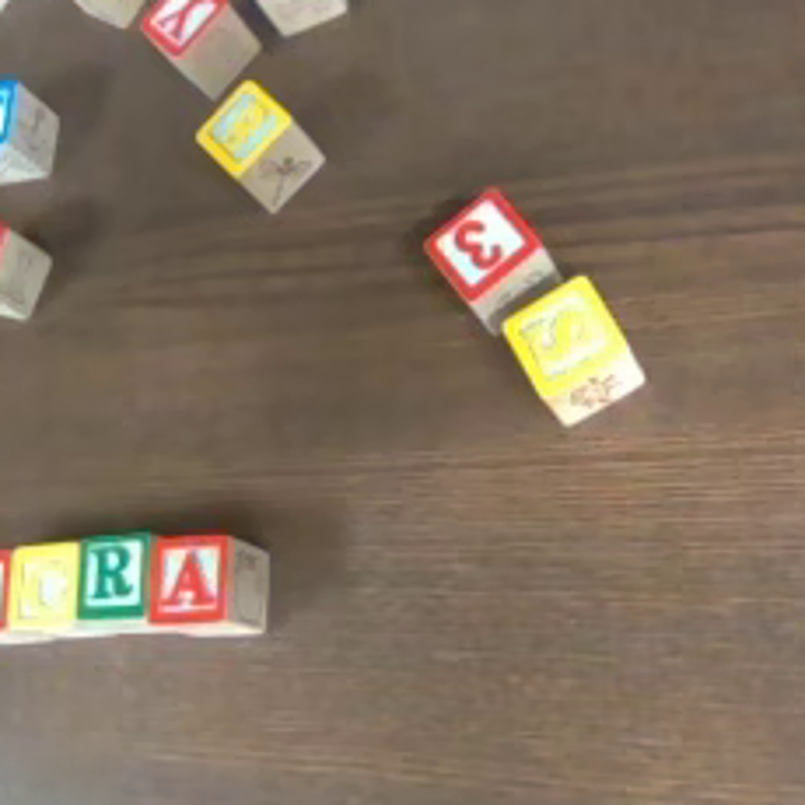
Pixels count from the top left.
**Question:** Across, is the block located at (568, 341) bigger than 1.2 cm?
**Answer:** yes

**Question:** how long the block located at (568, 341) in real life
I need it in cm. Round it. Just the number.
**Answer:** 4

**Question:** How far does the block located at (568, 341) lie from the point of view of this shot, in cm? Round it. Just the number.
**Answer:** 35

